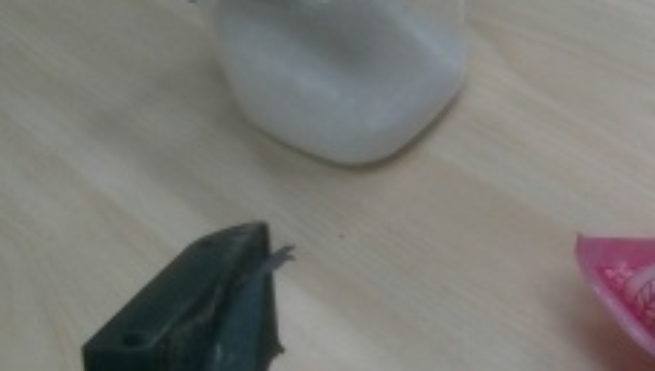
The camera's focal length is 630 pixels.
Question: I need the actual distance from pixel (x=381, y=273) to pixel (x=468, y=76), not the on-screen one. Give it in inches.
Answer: 3.8 inches

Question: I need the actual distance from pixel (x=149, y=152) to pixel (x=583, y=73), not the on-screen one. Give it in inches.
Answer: 6.5 inches

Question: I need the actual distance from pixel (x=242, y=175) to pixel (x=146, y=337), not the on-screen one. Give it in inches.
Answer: 6.4 inches

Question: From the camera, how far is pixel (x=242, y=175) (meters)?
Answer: 0.230 meters

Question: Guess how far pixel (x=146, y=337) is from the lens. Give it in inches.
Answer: 2.7 inches

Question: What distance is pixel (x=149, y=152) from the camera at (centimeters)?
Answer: 24.6 centimeters

